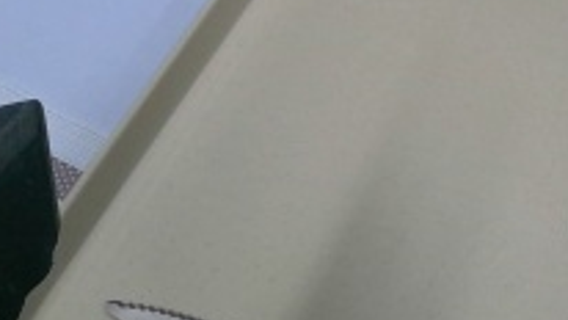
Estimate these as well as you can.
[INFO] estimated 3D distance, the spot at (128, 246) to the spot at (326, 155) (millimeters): 69
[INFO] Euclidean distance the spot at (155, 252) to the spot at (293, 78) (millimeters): 75
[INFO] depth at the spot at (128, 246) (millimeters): 185
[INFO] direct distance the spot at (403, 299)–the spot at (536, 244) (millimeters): 45
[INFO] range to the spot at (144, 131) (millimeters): 193
